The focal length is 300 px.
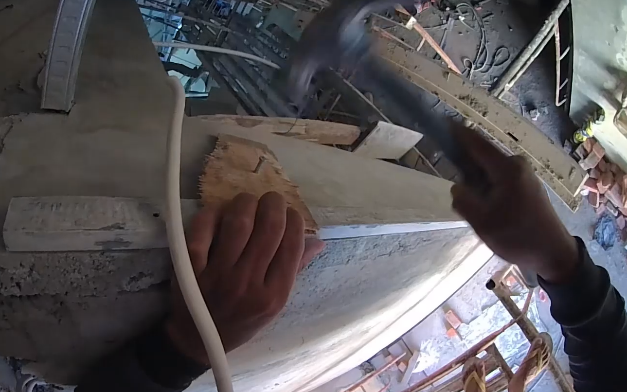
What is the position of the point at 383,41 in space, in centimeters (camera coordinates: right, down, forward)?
(33.8, -70.4, 121.3)

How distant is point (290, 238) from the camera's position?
0.19 m

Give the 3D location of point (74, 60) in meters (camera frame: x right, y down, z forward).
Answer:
(-0.227, -0.141, 0.200)

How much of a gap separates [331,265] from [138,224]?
0.743 ft

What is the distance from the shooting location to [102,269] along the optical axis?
150 mm

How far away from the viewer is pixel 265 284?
0.594 feet

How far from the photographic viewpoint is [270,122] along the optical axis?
0.59m

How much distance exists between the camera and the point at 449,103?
1.05 meters

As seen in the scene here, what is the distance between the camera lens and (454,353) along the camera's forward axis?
2426mm

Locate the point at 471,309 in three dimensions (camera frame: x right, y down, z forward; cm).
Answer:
(154.6, 104.2, 242.5)

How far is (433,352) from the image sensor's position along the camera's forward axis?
8.504 feet

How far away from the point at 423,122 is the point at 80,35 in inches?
12.54

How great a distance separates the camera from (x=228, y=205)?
185 millimetres

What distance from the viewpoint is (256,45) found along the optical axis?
6.976ft

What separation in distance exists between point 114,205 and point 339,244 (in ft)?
0.71
